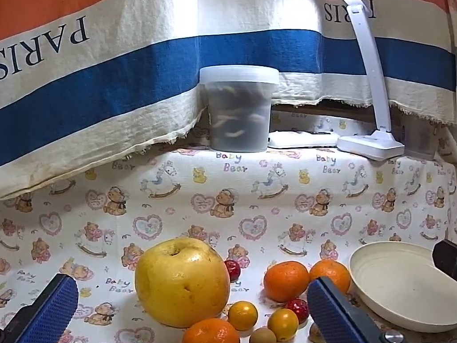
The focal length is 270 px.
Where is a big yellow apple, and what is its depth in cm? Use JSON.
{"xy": [180, 277], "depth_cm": 21.6}
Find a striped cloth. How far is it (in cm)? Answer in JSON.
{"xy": [57, 32], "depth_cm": 24.0}
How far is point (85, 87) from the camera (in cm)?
26.1
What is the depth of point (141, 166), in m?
0.316
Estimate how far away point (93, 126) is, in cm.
27.0
